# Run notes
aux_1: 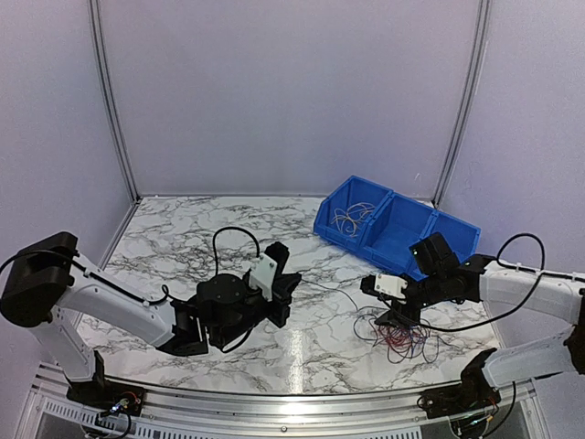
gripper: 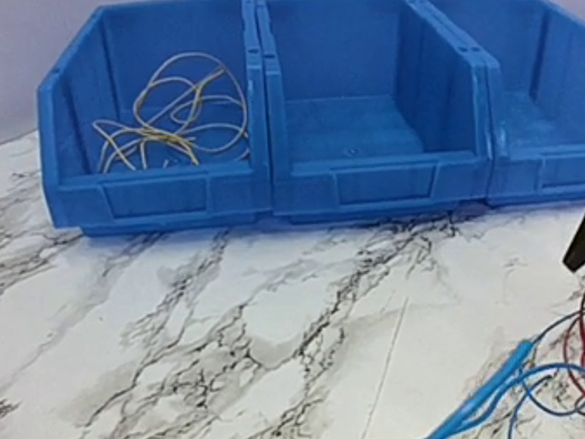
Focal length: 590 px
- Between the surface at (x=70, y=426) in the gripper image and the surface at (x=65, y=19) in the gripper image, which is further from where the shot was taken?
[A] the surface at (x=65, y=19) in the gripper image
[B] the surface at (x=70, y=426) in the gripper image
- A
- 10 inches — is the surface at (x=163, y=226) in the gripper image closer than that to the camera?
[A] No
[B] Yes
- A
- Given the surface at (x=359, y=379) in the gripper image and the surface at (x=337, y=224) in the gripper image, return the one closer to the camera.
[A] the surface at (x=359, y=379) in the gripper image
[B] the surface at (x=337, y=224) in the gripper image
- A
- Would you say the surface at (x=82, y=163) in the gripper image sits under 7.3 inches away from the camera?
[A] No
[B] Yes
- A
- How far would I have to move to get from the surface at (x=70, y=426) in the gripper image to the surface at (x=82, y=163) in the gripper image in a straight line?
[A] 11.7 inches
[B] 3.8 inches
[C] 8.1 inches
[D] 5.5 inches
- C
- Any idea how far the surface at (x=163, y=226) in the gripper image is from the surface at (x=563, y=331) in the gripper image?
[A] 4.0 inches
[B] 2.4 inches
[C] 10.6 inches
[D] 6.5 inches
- C
